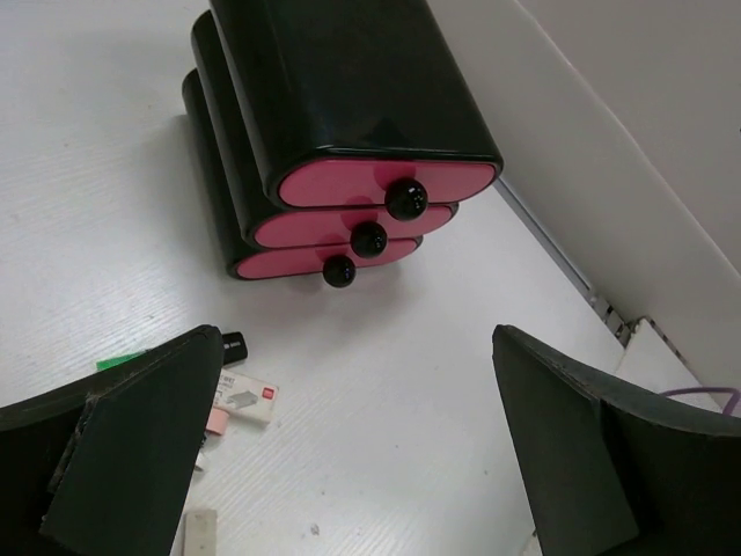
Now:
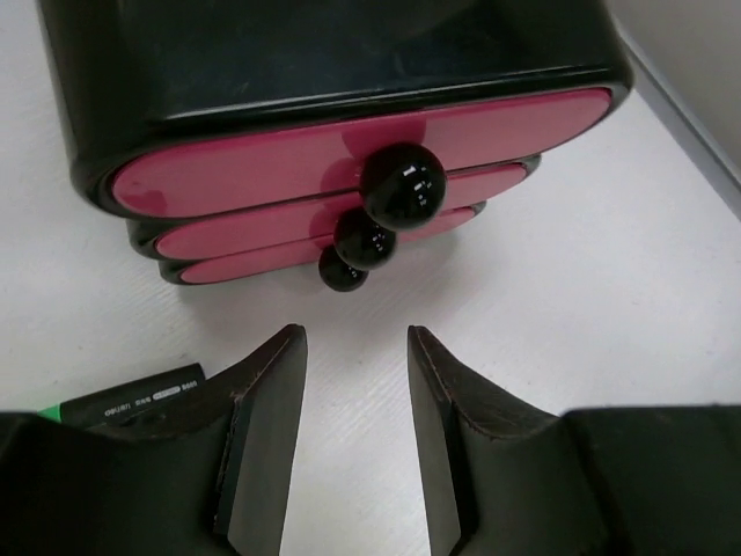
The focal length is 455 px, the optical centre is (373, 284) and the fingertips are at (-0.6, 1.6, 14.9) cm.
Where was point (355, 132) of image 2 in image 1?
[390, 167]
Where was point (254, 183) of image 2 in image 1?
[335, 191]
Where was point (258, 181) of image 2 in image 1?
[338, 189]
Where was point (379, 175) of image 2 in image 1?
[397, 191]
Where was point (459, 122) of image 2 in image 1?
[430, 170]
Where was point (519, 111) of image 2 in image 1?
[455, 170]
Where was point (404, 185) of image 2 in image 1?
[410, 197]
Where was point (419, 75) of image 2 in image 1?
[417, 144]
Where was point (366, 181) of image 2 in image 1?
[388, 196]
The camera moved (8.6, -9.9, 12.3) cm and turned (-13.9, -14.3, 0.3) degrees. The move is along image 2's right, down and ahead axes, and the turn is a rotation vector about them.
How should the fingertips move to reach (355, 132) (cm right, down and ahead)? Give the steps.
In image 1: (390, 167)
Lens distortion: small
Corrected for the turn = (390, 167) rotated by (13.9, 14.3, -0.3) degrees = (515, 29)
Disparity in x = 515 - 355 = 160 px
Pixels from centre = 515 - 373 = 142 px
Depth = (focal length · move right - pixels from centre · move ahead) / disparity = (455 · 8.6 - 142 · 12.3) / 160 = (3913 - 1746.6) / 160 = 2166.4 / 160 = 13.5 cm
Right of the camera = (x - centre x) · depth / focal length = (355 - 373) · 13.5 / 455 = -0.5 cm
Down from the camera = (y - centre y) · depth / focal length = (132 - 284) · 13.5 / 455 = -4.5 cm
From the fingertips = (right, down, depth) - fingertips = (-0.5, -4.5, 13.5) - (-0.6, 1.6, 14.9) = (0.1, -6.1, -1.4) cm
Between the fingers? no
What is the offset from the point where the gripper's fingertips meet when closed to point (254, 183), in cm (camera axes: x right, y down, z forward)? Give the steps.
In image 1: (335, 191)
Lens distortion: small
Corrected for the turn = (335, 191) rotated by (13.9, 14.3, -0.3) degrees = (451, 65)
Disparity in x = 451 - 254 = 197 px
Pixels from centre = 451 - 373 = 78 px
Depth = (focal length · move right - pixels from centre · move ahead) / disparity = (455 · 8.6 - 78 · 12.3) / 197 = (3913 - 959.4) / 197 = 2953.6 / 197 = 15.0 cm
Right of the camera = (x - centre x) · depth / focal length = (254 - 373) · 15.0 / 455 = -3.9 cm
Down from the camera = (y - centre y) · depth / focal length = (183 - 284) · 15.0 / 455 = -3.3 cm
From the fingertips = (right, down, depth) - fingertips = (-3.9, -3.3, 15.0) - (-0.6, 1.6, 14.9) = (-3.3, -4.9, 0.1) cm
Between the fingers? no
